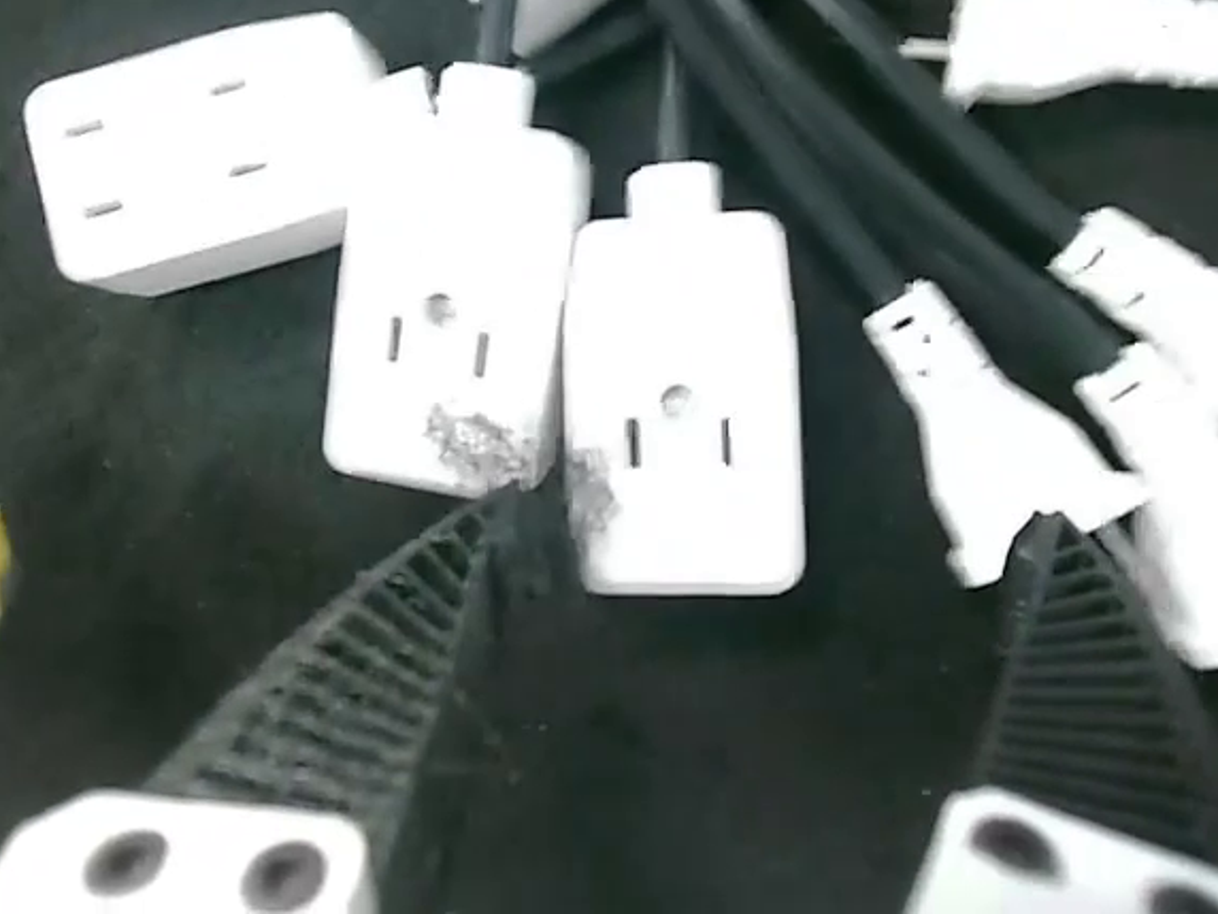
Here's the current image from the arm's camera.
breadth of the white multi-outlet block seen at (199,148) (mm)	32
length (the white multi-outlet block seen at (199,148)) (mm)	47
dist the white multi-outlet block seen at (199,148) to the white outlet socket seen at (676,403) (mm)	74
